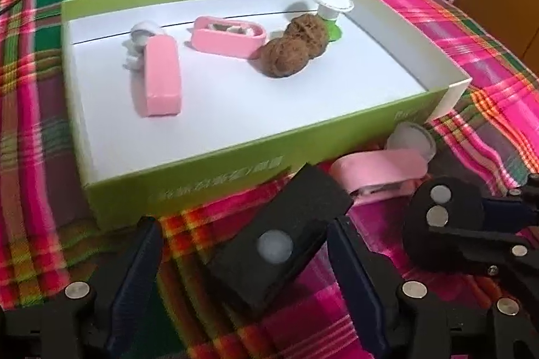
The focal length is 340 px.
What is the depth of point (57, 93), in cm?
17.6
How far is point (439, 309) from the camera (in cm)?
6.3
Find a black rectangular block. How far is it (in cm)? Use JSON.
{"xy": [278, 248], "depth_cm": 11.6}
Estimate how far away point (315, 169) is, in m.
0.142
